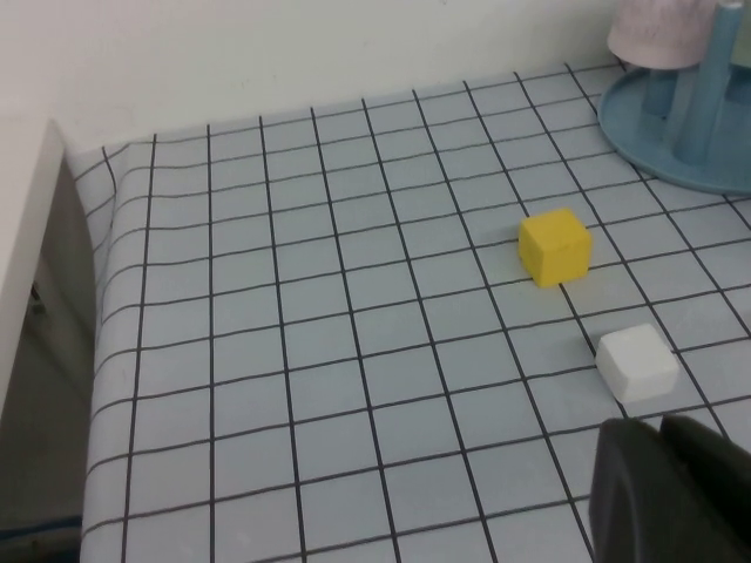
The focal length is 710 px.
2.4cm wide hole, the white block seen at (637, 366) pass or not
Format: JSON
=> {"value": false}
